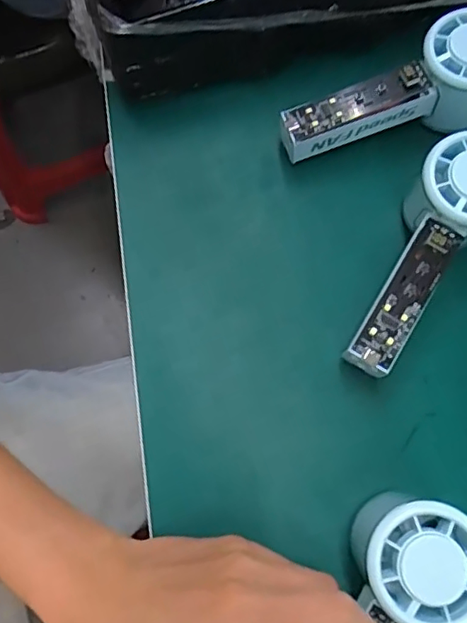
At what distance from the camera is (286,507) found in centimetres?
32.8

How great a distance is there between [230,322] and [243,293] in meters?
0.021

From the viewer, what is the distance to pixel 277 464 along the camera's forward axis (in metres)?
0.337

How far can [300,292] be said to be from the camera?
0.374 meters

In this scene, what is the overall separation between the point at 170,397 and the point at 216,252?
0.102m

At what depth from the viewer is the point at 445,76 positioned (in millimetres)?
355

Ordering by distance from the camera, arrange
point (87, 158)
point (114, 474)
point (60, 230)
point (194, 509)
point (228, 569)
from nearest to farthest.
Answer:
point (228, 569) < point (194, 509) < point (114, 474) < point (87, 158) < point (60, 230)

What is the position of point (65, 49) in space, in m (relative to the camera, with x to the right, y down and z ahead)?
(-0.251, -0.390, 0.823)

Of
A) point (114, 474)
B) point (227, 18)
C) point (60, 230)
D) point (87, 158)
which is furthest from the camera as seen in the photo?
point (60, 230)

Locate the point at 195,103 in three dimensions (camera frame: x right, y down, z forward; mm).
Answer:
(-27, -150, 403)

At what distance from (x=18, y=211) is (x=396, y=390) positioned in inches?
39.56

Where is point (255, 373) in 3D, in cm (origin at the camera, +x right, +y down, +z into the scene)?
(1.3, 3.9, 35.9)

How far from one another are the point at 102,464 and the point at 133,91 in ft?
0.911

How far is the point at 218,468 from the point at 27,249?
3.265 ft

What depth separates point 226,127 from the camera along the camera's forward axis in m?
0.396

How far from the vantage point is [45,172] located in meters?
1.082

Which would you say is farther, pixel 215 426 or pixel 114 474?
pixel 114 474

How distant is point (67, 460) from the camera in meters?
0.433

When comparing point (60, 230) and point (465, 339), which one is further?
point (60, 230)

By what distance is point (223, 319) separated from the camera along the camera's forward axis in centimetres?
36.9

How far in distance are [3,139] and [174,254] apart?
2.709 ft

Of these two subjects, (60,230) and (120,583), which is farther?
(60,230)

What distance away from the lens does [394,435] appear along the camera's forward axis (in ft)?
1.129
